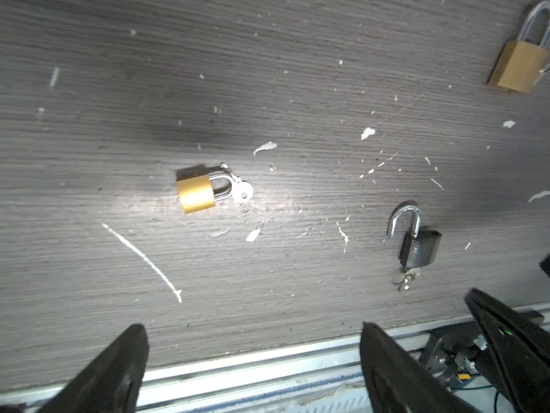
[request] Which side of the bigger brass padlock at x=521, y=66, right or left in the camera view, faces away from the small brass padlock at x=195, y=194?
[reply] Right
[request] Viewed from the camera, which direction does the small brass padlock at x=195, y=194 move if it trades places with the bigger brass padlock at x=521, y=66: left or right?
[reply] Right
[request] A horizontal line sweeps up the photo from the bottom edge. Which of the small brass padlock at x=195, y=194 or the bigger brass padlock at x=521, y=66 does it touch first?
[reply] The small brass padlock
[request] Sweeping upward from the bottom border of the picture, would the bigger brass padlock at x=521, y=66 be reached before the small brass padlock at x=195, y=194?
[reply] No
